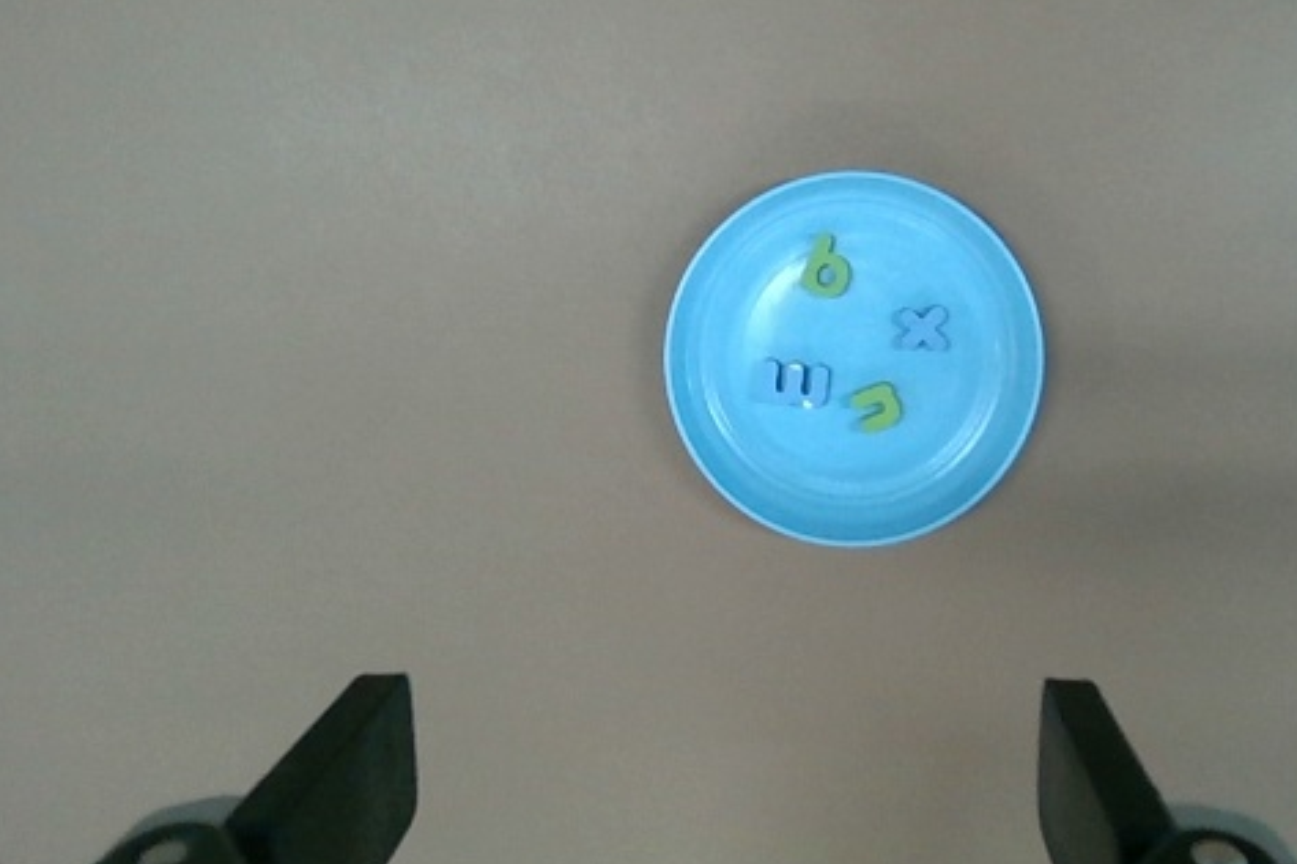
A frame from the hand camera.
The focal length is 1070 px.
The true width of the blue plate is 20.0 centimetres.
